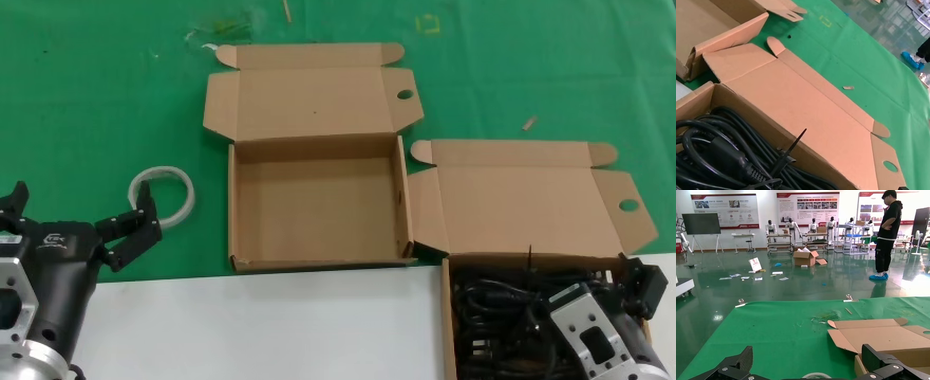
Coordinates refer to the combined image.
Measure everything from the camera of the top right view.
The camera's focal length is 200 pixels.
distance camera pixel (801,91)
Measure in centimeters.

approx. 33.7 cm

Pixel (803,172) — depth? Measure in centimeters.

approx. 22.8 cm

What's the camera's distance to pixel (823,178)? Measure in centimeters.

approx. 22.7 cm

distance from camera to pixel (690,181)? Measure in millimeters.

approx. 160 mm

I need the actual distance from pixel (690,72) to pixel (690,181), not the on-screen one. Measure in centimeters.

approx. 14.3 cm

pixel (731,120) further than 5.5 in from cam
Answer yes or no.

yes

